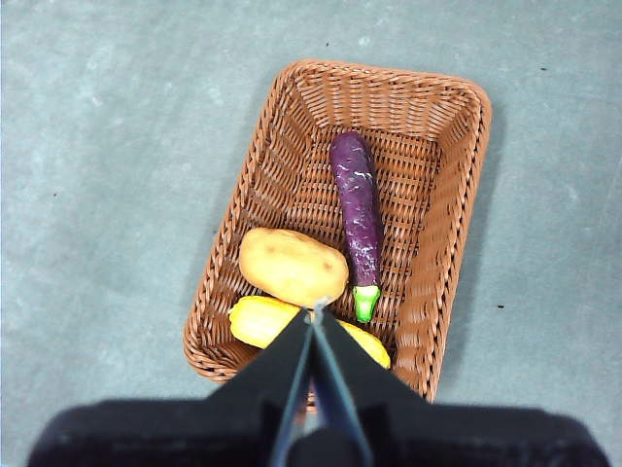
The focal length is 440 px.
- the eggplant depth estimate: 37.1 cm
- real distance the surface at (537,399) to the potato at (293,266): 22.3 cm
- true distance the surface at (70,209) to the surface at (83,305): 10.9 cm
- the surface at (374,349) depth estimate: 34.3 cm
